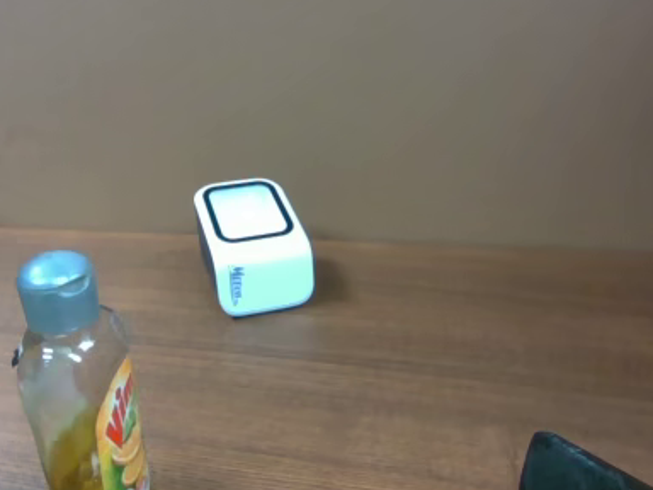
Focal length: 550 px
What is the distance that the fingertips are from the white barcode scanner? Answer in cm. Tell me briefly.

roughly 39.0 cm

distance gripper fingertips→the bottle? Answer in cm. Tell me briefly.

About 15.1 cm.

